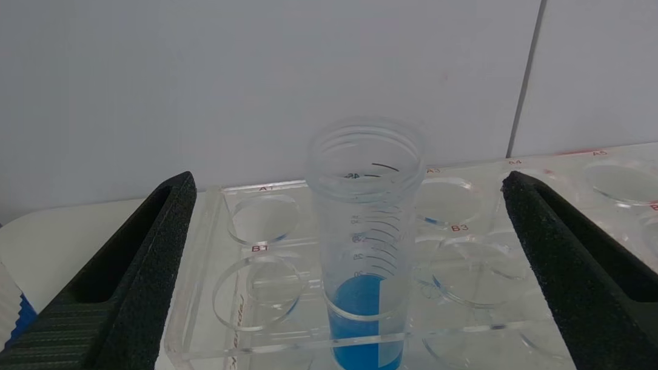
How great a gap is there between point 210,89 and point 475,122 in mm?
184

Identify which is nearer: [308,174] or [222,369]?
[222,369]

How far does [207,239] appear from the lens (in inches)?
10.93

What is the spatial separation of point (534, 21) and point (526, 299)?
16.7cm

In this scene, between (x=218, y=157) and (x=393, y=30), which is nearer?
(x=393, y=30)

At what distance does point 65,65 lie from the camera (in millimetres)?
243

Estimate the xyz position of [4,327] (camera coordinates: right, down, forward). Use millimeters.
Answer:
(-107, 47, 124)

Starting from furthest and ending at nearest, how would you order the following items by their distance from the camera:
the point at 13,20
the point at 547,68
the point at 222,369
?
the point at 547,68 > the point at 13,20 > the point at 222,369

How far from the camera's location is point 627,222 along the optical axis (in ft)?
0.849

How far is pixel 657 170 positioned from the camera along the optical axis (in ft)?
0.979

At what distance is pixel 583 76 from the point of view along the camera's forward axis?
0.272m

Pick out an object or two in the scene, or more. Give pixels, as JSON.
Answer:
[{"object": "blue tube", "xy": [365, 252]}]

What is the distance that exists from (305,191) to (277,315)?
0.098m

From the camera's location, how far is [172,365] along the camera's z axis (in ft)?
0.682

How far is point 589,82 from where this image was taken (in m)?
0.276

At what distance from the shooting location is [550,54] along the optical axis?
260 millimetres

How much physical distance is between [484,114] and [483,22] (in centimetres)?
6.4

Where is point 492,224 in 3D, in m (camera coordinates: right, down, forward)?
(0.101, 0.024, 0.244)
